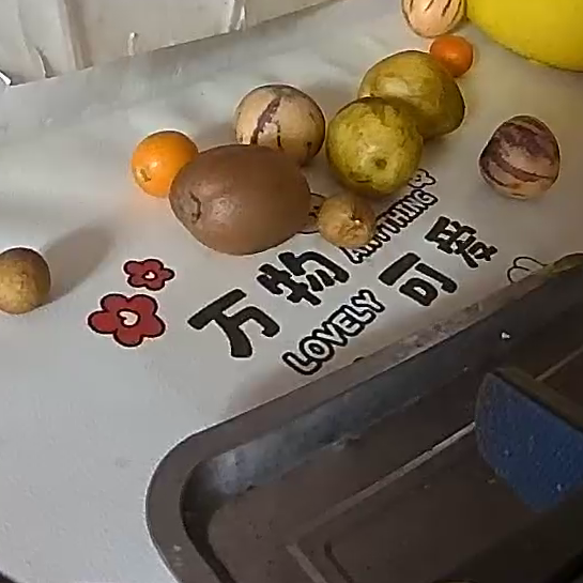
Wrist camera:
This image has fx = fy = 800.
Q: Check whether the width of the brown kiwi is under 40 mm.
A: no
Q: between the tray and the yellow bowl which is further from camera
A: the yellow bowl
